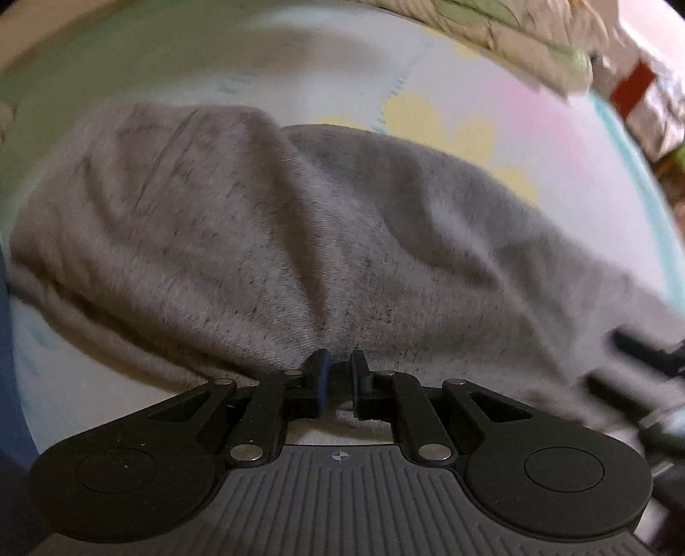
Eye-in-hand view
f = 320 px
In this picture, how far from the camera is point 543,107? 16.7 inches
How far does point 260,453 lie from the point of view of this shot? 2.4 inches
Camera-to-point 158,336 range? 5.5 inches
